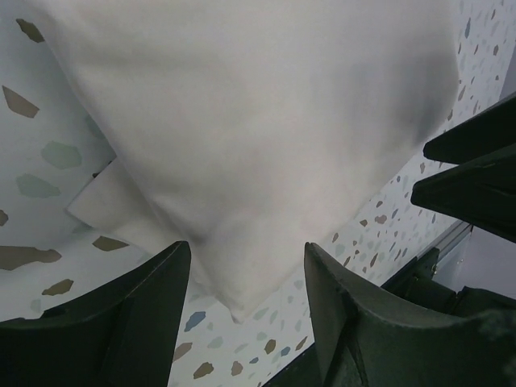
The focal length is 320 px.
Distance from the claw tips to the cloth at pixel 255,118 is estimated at 66 millimeters.
